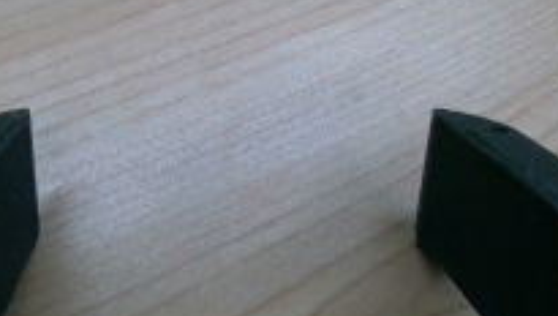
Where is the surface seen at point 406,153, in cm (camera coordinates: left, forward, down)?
(-2.3, 11.8, -0.1)

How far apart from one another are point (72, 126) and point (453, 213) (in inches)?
2.66

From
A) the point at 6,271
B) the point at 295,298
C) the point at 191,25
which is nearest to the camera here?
the point at 6,271

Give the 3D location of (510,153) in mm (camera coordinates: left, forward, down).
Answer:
(-30, 84, -1)

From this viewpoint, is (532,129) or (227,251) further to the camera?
(532,129)

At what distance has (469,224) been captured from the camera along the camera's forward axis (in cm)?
8.9

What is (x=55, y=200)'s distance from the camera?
10.2cm

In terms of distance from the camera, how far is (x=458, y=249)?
0.091 meters

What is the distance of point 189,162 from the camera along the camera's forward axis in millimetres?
109

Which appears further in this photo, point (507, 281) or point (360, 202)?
point (360, 202)

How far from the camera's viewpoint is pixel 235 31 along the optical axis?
12.4 centimetres

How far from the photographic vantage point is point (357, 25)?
0.130 metres

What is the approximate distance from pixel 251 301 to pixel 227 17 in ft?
0.196

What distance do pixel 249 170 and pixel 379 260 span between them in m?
0.027

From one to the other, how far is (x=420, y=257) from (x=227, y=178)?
0.118ft

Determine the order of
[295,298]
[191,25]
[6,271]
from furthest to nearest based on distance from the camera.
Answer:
[191,25] → [295,298] → [6,271]

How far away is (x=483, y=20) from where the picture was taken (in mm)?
136

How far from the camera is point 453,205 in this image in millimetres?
92

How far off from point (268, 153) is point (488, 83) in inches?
1.92

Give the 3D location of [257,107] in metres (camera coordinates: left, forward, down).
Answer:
(0.005, 0.117, -0.010)

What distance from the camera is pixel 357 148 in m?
0.117

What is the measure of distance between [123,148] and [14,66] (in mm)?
30

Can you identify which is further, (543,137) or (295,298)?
(543,137)
